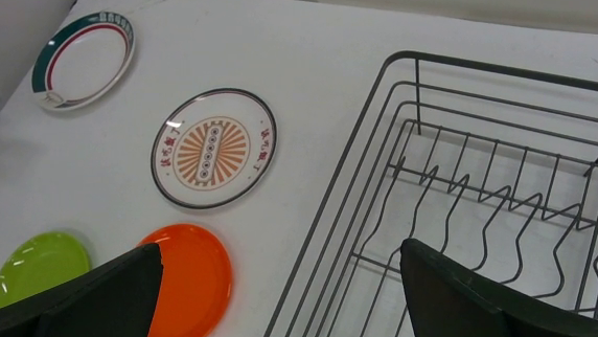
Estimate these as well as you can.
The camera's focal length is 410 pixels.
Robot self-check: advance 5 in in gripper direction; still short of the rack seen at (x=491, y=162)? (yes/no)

yes

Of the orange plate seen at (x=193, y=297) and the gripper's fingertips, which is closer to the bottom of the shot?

The orange plate seen at (x=193, y=297) is nearer the bottom of the shot than the gripper's fingertips.

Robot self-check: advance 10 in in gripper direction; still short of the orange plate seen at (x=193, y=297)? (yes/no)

no

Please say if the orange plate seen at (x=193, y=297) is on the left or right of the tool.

Aligning the TCP with the orange plate seen at (x=193, y=297) requires a shift to the left.

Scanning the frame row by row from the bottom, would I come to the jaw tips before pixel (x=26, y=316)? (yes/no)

No.

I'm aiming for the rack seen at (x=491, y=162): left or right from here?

With respect to the fingers, the rack seen at (x=491, y=162) is located on the right.

